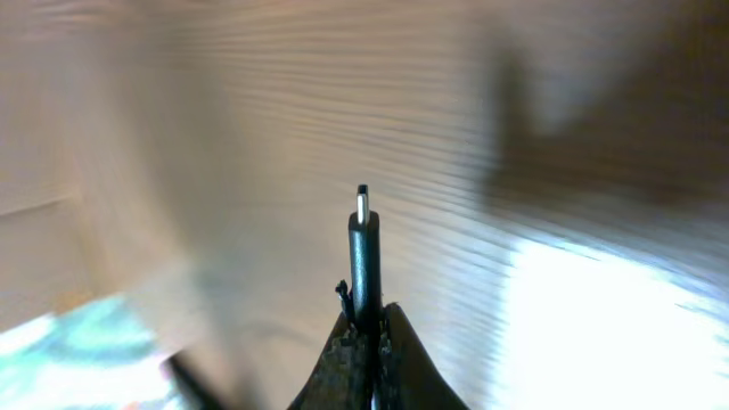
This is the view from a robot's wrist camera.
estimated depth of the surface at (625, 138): 0.083 m.
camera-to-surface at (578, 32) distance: 0.082 m.
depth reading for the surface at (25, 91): 0.577 m.
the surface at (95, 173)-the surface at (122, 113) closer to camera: The surface at (122, 113).
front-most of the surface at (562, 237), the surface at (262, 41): The surface at (562, 237).
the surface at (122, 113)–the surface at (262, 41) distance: 0.223 m.
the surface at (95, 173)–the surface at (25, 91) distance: 0.269 m.
